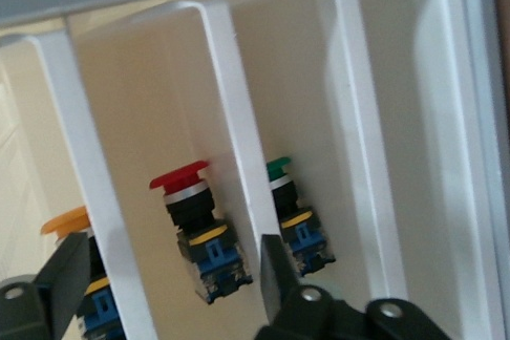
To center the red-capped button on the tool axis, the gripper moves 0 millimetres to the right and 15 millimetres up.
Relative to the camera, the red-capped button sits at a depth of 246 millimetres.
